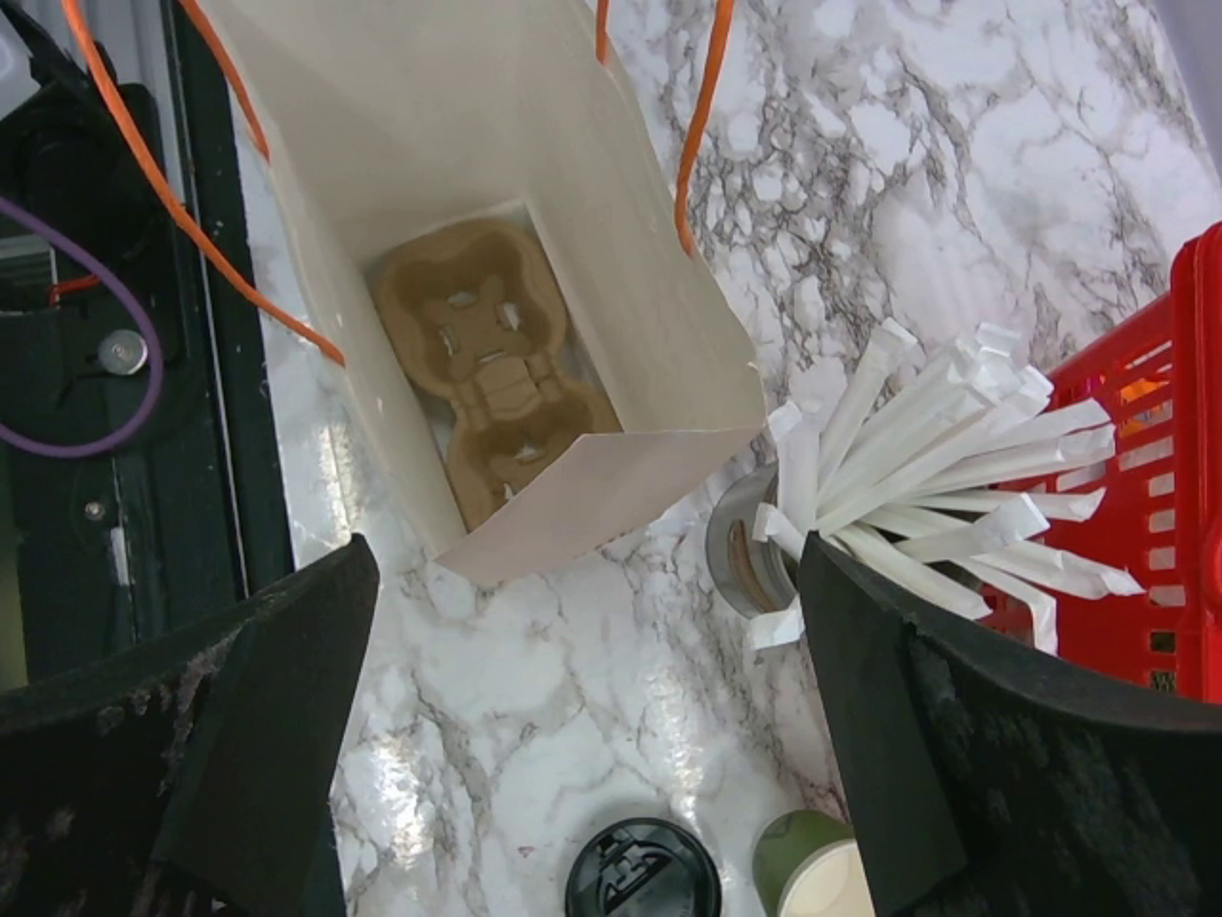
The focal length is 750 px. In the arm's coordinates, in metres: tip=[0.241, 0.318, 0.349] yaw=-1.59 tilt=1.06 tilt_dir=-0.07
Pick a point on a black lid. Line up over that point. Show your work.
Black lid: pixel (642, 868)
Where the gripper would land: (561, 594)
Error right in the image ≈ 0.048 m
Error up in the image ≈ -0.163 m
Image right, in the arm's axes = (cos(yaw), sin(yaw)) = (cos(-1.59), sin(-1.59)) = (-0.019, -1.000)
Image up, in the arm's axes = (-sin(yaw), cos(yaw)) = (1.000, -0.019)
Move = error right × image right + error up × image up = 0.048 × (-0.019, -1.000) + (-0.163) × (1.000, -0.019) = (-0.164, -0.045) m
Goal = tip + move = (0.241, 0.318) + (-0.164, -0.045) = (0.077, 0.273) m
Distance to move = √((-0.164)² + (-0.045)²) = 0.170 m
Lined up to begin with (within 0.02 m)? 0.170 ≥ 0.02, so no
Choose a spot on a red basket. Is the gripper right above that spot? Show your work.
Red basket: pixel (1152, 371)
Where the gripper would land: (561, 594)
Error right in the image ≈ 0.252 m
Error up in the image ≈ 0.089 m
Image right, in the arm's axes = (cos(yaw), sin(yaw)) = (cos(-1.59), sin(-1.59)) = (-0.019, -1.000)
Image up, in the arm's axes = (-sin(yaw), cos(yaw)) = (1.000, -0.019)
Move = error right × image right + error up × image up = 0.252 × (-0.019, -1.000) + 0.089 × (1.000, -0.019) = (0.084, -0.254) m
Goal = tip + move = (0.241, 0.318) + (0.084, -0.254) = (0.325, 0.064) m
Distance to move = √(0.084² + (-0.254)²) = 0.268 m
Lined up (within 0.02 m)? 0.268 ≥ 0.02, so no
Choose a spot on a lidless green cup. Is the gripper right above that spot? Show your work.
Lidless green cup: pixel (808, 870)
Where the gripper would land: (561, 594)
Error right in the image ≈ 0.118 m
Error up in the image ≈ -0.135 m
Image right, in the arm's axes = (cos(yaw), sin(yaw)) = (cos(-1.59), sin(-1.59)) = (-0.019, -1.000)
Image up, in the arm's axes = (-sin(yaw), cos(yaw)) = (1.000, -0.019)
Move = error right × image right + error up × image up = 0.118 × (-0.019, -1.000) + (-0.135) × (1.000, -0.019) = (-0.137, -0.115) m
Goal = tip + move = (0.241, 0.318) + (-0.137, -0.115) = (0.104, 0.203) m
Distance to move = √((-0.137)² + (-0.115)²) = 0.179 m
Lined up (within 0.02 m)? 0.179 ≥ 0.02, so no
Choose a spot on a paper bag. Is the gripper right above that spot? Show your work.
Paper bag: pixel (417, 115)
Where the gripper would land: (561, 594)
Error right in the image ≈ -0.071 m
Error up in the image ≈ 0.217 m
Image right, in the arm's axes = (cos(yaw), sin(yaw)) = (cos(-1.59), sin(-1.59)) = (-0.019, -1.000)
Image up, in the arm's axes = (-sin(yaw), cos(yaw)) = (1.000, -0.019)
Move = error right × image right + error up × image up = -0.071 × (-0.019, -1.000) + 0.217 × (1.000, -0.019) = (0.218, 0.067) m
Goal = tip + move = (0.241, 0.318) + (0.218, 0.067) = (0.459, 0.385) m
Distance to move = √(0.218² + 0.067²) = 0.228 m
Lined up (within 0.02 m)? 0.228 ≥ 0.02, so no
